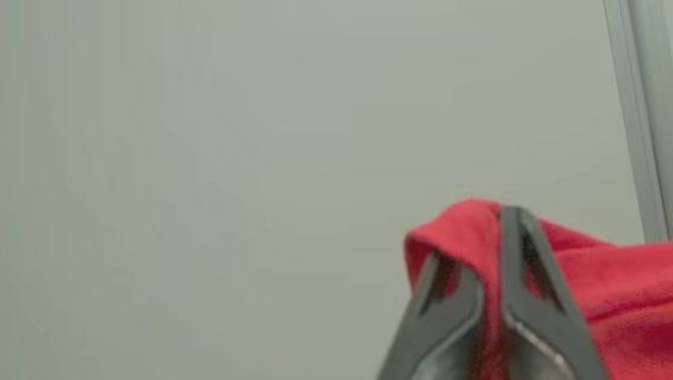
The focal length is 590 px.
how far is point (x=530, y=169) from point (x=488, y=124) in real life 0.064 meters
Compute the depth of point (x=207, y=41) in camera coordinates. 0.597 meters
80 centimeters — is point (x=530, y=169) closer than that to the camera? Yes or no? yes
